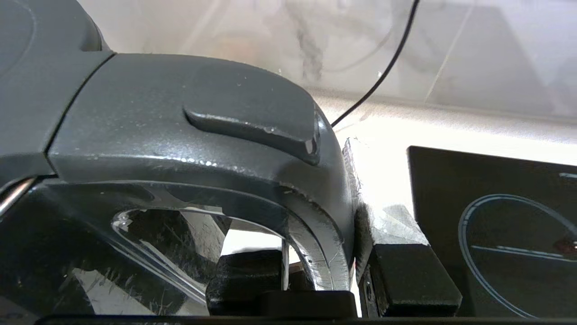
- Range to point (352, 62)? [cm]
- Somewhere near 48.1 cm.
- With point (346, 47) as zero, what's the depth of point (373, 128)? [cm]
- Around 9.4 cm deeper.
- Point (503, 214) is how far from the camera? [cm]
- About 44.6 cm from the camera.
- Compute the depth of point (450, 264) in camera coordinates. [cm]
- Roughly 39.7 cm.
- Estimate depth: point (305, 70). [cm]
- It's about 50.5 cm away.
- How far off is point (380, 120) from whoever took this picture? [cm]
- 55.4 cm from the camera.
- Kindly provide the distance between point (305, 70) and point (346, 47). [cm]
- Around 8.0 cm, point to point.
- distance from point (503, 214) to point (373, 128)? [cm]
- Looks like 24.9 cm.
